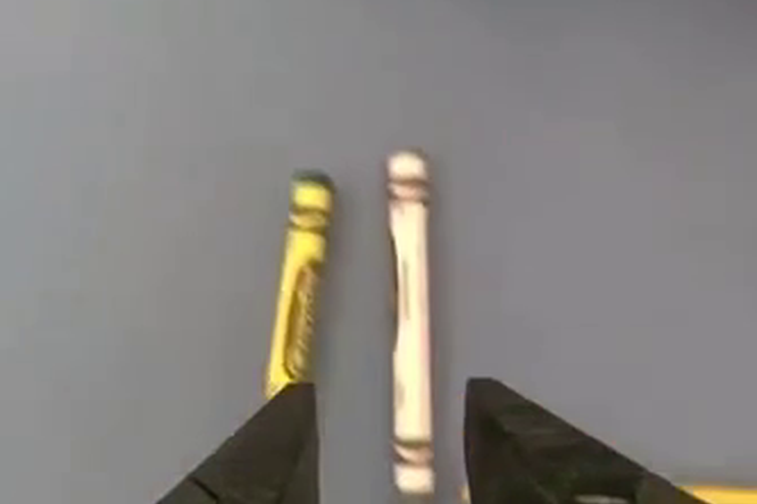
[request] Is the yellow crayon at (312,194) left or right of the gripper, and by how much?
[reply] Maybe 14 mm left.
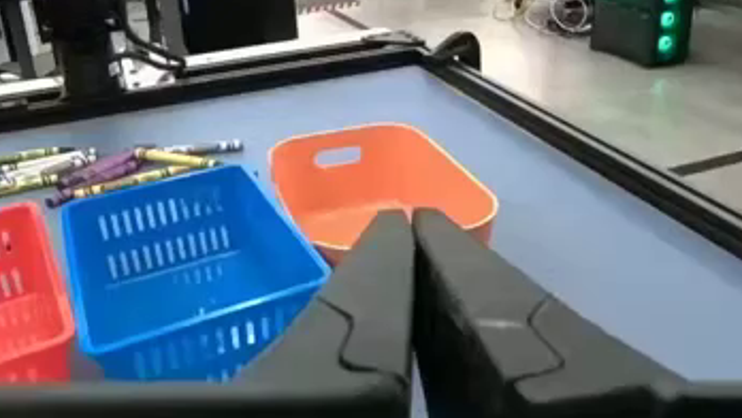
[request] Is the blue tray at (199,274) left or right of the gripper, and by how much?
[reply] Maybe 99 mm left.
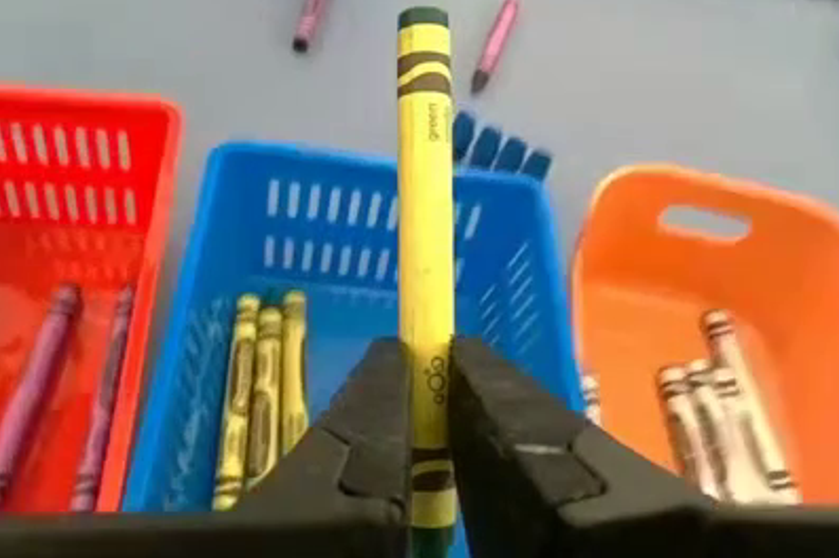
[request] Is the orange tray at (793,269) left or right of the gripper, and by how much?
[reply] Maybe 149 mm right.
